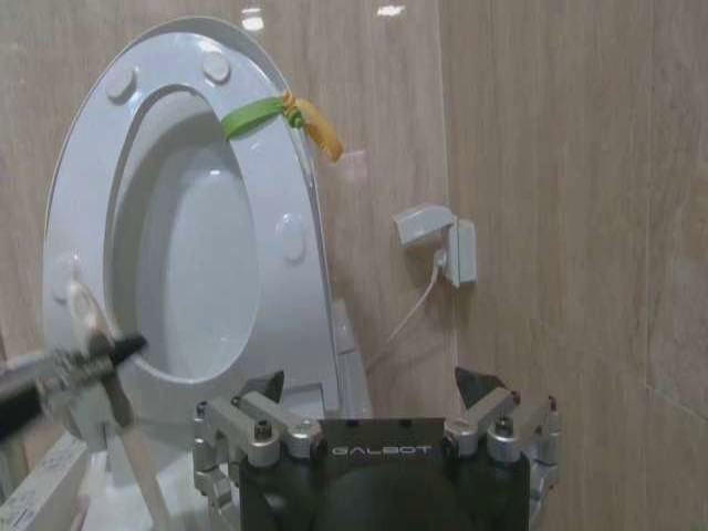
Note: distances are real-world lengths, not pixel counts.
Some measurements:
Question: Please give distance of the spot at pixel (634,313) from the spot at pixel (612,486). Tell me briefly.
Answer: roughly 7.1 inches

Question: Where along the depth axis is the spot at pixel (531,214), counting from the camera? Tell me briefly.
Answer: Approximately 22.9 inches.

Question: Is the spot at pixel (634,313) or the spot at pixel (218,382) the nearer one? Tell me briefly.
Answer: The spot at pixel (634,313), I think.

